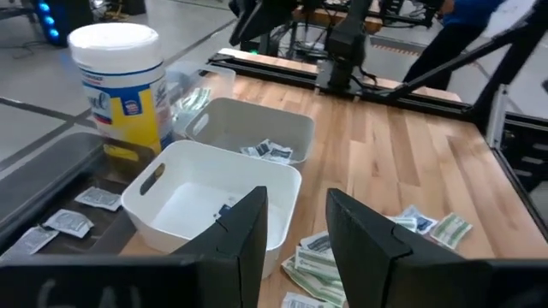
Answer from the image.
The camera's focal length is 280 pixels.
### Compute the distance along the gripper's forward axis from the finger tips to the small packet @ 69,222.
21.0 cm forward.

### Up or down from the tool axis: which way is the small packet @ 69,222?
Down.

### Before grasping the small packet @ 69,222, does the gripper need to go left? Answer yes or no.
Yes

